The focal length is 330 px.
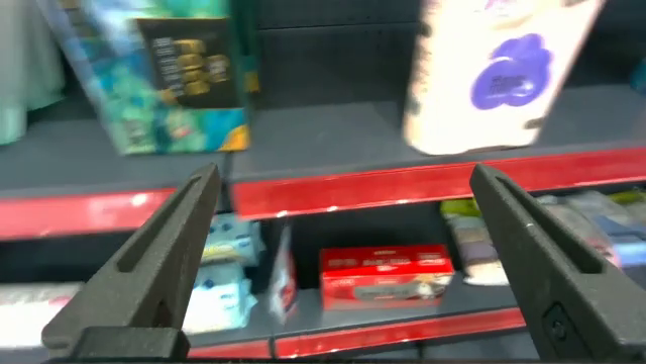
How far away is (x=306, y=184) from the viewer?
0.349 m

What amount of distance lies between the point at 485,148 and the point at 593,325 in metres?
0.331

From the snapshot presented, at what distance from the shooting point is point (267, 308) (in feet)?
2.231

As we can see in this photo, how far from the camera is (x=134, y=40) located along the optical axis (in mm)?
290

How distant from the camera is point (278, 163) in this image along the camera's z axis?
0.364 metres

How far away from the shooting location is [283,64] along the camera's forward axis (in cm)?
55.9

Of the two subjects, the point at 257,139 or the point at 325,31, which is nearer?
the point at 257,139

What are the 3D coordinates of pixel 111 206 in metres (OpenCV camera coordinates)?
(-0.216, 0.019, 0.345)

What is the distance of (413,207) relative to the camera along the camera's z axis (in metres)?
0.871

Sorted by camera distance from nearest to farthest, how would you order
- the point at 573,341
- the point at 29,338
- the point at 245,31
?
the point at 573,341, the point at 245,31, the point at 29,338

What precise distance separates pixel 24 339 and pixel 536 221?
3.101 ft

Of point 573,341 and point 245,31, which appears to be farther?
point 245,31

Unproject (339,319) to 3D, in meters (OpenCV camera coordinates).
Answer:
(0.042, 0.263, 0.665)

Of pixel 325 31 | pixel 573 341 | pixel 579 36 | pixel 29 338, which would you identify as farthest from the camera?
pixel 29 338

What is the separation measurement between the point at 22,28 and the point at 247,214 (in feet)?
1.207

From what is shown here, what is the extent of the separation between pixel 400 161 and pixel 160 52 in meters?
0.257

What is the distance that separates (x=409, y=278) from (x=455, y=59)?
421 millimetres

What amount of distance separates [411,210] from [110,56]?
0.732 metres

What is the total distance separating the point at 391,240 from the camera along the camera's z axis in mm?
806

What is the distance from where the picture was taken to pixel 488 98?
32.7cm

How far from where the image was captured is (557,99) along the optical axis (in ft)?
1.504

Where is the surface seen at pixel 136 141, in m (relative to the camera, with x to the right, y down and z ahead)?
(-0.200, -0.052, 0.364)
